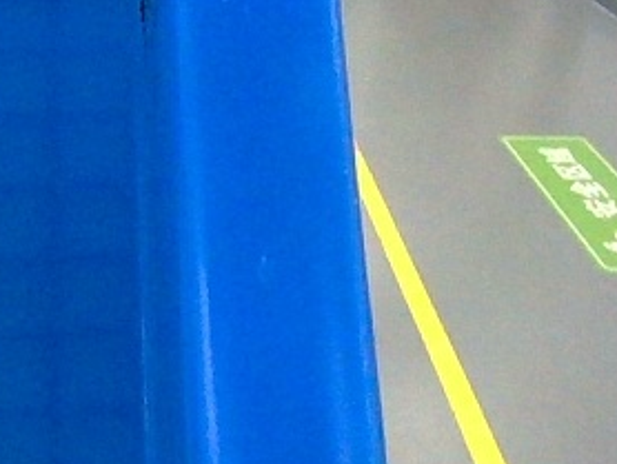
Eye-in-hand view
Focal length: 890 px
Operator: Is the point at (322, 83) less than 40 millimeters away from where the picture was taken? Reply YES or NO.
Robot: NO
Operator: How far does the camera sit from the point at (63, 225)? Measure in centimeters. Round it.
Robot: ~24 centimeters
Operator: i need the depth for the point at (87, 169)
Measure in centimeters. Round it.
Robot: ~25 centimeters
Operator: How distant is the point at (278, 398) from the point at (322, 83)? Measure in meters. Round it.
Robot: ~0.03 meters
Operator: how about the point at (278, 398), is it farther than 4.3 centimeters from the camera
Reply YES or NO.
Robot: YES
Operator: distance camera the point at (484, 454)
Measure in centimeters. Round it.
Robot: ~169 centimeters
